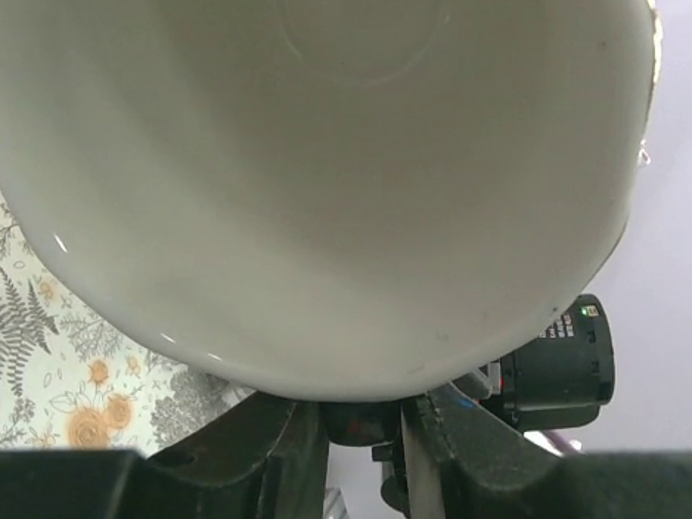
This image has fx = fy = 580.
What's the z-distance of pixel (158, 311) from the camera? Measure in cm.
9.5 cm
Give the depth of pixel (602, 361) relative to the camera. Measure in cm.
26.4 cm
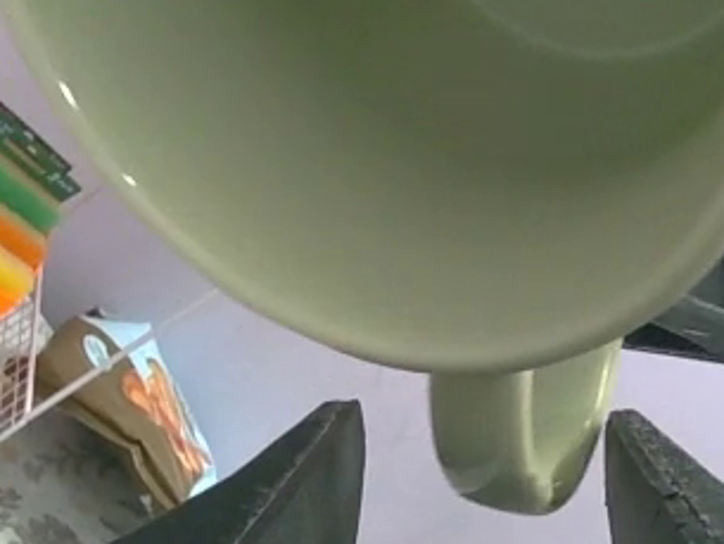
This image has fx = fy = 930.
What's the z-distance of pixel (675, 229) from the camera? Measure in cm.
8.7 cm
Give the depth of pixel (198, 414) relative to the camera. Measure in cm.
83.3 cm
